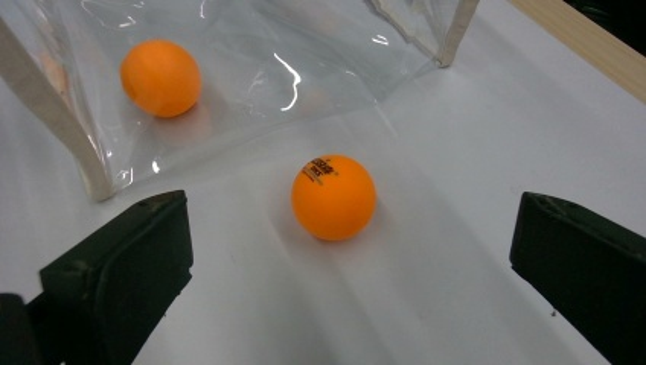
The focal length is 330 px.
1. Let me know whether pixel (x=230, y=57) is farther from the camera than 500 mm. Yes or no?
No.
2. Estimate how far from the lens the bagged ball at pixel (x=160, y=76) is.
167 mm.
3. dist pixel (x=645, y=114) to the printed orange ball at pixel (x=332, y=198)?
247 mm.
